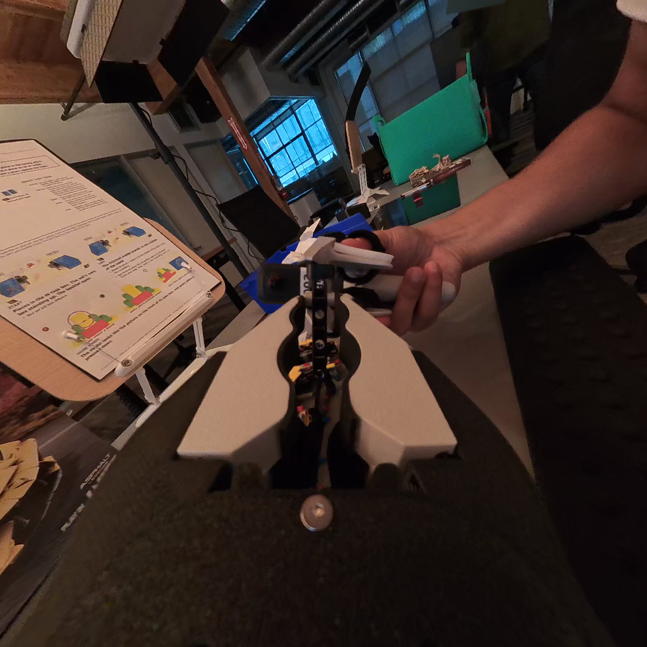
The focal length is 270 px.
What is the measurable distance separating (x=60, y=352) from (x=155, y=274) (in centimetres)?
19.5

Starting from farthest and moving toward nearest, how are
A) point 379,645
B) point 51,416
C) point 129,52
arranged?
1. point 129,52
2. point 51,416
3. point 379,645

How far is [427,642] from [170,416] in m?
0.07

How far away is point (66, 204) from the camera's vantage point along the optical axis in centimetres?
48.8

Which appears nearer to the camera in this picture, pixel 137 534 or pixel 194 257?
pixel 137 534

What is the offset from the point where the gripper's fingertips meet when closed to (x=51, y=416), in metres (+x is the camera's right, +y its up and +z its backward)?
(-0.367, -0.140, -0.213)

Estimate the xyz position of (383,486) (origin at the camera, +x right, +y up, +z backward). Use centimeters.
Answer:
(1.3, -3.4, -5.6)

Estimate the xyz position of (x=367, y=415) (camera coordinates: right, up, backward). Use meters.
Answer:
(0.012, -0.024, -0.072)

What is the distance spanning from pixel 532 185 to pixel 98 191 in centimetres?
71.8

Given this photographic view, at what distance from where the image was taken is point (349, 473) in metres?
0.24

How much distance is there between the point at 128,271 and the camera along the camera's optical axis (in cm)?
48.8

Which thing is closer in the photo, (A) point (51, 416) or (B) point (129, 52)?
(A) point (51, 416)

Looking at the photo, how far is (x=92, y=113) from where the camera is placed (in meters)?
3.59

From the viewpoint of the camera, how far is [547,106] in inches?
38.94

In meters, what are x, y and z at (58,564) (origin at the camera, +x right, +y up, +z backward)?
(-0.319, -0.291, -0.327)

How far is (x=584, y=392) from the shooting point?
0.18 m

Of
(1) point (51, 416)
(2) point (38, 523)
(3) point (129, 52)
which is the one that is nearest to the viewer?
(2) point (38, 523)

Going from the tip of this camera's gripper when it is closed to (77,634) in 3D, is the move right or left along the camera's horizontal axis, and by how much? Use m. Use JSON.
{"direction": "left", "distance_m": 0.034}

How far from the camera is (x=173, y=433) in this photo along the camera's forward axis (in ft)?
0.22

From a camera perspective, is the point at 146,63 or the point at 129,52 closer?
the point at 129,52

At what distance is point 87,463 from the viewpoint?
380 mm

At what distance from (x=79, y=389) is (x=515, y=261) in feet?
1.98

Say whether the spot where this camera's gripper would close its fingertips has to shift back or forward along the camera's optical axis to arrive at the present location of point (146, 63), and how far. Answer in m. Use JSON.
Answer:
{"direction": "forward", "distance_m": 0.550}

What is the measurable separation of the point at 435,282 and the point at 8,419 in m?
0.52

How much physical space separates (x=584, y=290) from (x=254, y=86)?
6366 millimetres

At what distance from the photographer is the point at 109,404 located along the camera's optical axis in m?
3.03

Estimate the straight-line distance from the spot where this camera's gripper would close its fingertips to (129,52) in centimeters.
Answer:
90.9
